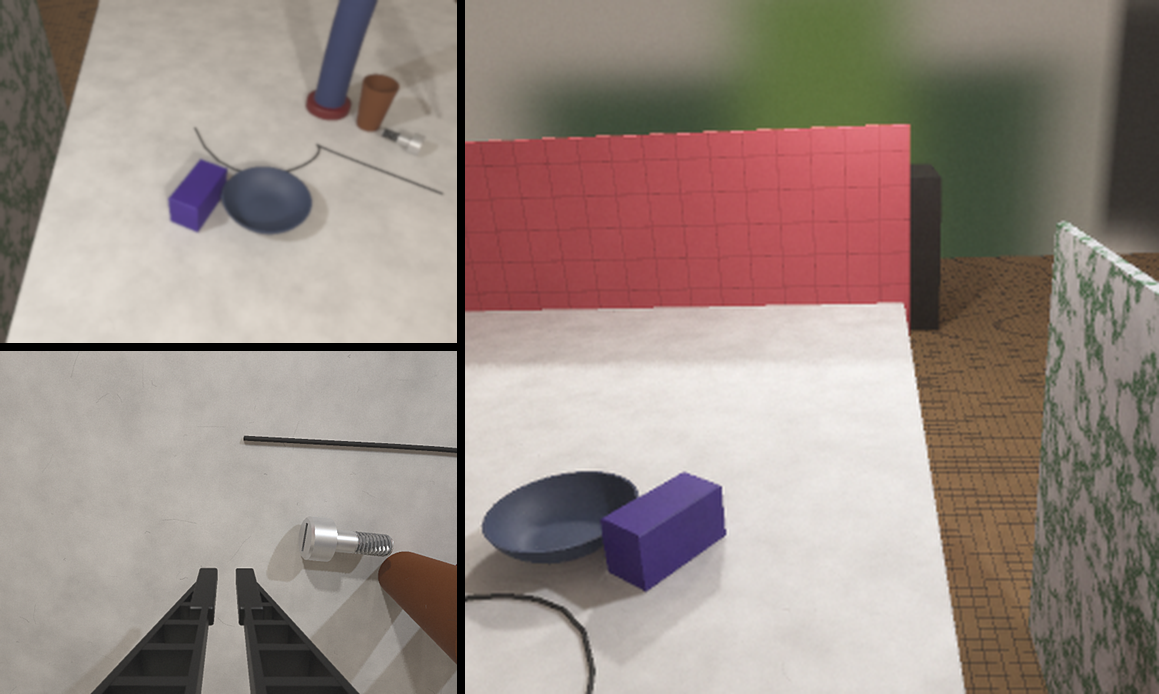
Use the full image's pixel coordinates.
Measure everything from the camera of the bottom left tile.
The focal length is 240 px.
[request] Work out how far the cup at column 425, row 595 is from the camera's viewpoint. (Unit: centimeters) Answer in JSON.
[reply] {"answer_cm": 17.1}
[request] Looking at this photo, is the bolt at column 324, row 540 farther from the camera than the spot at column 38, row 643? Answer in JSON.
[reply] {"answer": false}
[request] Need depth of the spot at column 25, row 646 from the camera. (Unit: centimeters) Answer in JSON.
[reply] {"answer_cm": 25.7}
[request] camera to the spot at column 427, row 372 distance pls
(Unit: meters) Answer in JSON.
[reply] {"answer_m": 0.195}
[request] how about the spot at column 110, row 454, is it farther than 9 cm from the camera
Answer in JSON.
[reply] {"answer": true}
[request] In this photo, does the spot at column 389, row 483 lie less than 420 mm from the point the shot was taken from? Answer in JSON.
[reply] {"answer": true}
